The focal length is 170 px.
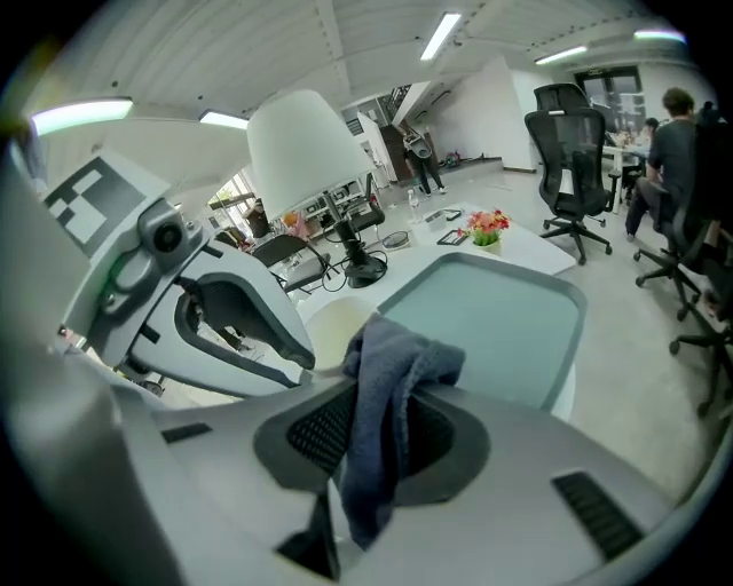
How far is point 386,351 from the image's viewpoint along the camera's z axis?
9.4cm

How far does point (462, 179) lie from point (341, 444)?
4.848m

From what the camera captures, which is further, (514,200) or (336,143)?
(514,200)

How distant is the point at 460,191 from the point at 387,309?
3635mm

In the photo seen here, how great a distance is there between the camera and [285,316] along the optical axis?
0.356 feet

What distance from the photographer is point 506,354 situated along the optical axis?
0.149 meters

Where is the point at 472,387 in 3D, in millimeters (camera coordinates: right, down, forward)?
(97, 93, 141)

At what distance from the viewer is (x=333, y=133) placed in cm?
19.4

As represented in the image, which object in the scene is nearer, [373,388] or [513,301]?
[373,388]

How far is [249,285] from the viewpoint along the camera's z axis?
3.97 inches

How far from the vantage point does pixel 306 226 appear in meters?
3.505

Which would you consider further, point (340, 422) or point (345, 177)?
point (345, 177)

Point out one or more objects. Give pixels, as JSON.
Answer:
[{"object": "dark blue-grey cloth", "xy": [384, 413]}]

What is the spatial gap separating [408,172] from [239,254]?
18.579 feet

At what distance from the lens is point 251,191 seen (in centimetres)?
390.6

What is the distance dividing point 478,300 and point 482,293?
15 millimetres

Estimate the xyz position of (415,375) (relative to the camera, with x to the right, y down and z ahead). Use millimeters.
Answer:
(22, 43, 82)

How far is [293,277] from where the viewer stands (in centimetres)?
139.1
